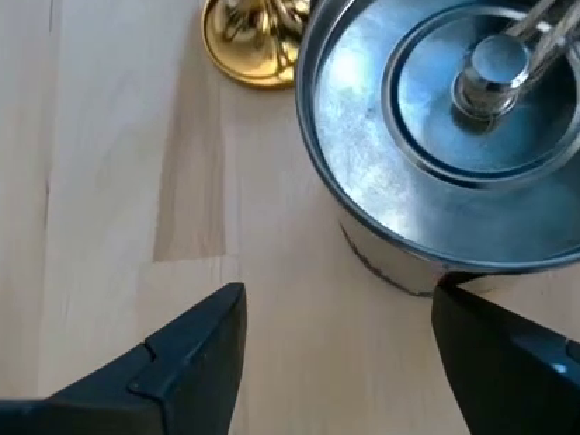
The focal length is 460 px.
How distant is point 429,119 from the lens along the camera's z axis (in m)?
0.098

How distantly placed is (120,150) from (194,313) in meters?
0.137

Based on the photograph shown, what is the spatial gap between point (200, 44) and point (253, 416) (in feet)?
0.518

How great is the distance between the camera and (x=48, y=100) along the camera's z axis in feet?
0.713

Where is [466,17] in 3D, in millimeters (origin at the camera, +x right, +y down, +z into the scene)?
(40, -45, 100)

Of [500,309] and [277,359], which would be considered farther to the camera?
[277,359]

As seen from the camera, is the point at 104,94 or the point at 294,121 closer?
the point at 294,121

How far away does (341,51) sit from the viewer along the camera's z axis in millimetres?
103

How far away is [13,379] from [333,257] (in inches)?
5.58

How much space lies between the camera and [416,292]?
0.522 feet

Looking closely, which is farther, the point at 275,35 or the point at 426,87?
the point at 275,35

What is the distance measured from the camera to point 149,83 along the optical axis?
207 mm

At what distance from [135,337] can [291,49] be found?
5.18 inches

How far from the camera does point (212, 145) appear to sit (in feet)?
0.632

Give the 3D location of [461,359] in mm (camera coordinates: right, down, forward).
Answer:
(34, 28, 89)

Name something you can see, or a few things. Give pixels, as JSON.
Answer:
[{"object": "holder", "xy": [500, 61]}]

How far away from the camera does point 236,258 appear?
0.179 m

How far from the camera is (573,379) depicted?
0.060 metres
